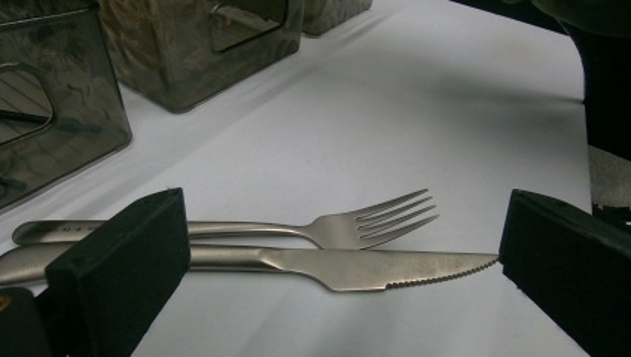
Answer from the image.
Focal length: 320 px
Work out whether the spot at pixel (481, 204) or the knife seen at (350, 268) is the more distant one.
The spot at pixel (481, 204)

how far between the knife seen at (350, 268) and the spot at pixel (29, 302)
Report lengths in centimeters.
12.5 centimeters

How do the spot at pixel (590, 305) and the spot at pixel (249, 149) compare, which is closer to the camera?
The spot at pixel (590, 305)

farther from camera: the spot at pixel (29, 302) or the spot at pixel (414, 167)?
The spot at pixel (414, 167)

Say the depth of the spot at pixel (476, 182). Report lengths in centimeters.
21.5 centimeters

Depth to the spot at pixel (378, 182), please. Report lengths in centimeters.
20.2 centimeters

